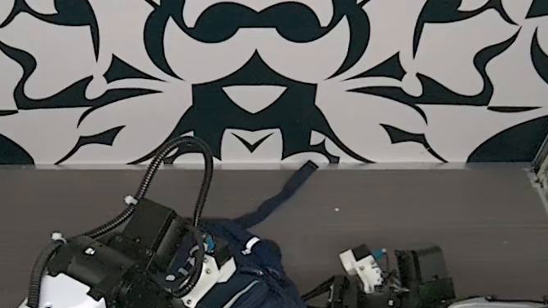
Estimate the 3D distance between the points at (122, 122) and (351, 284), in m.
0.587
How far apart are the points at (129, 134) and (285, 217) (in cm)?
35.2
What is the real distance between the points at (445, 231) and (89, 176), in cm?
69.7
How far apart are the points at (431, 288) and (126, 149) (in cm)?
69.1
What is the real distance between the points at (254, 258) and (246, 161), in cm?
32.3
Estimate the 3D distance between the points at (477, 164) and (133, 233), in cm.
90.0
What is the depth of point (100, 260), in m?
0.568
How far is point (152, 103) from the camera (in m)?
1.175
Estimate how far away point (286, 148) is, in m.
1.263
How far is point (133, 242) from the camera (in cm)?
63.8
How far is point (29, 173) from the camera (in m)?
1.272
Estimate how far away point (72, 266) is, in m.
0.570
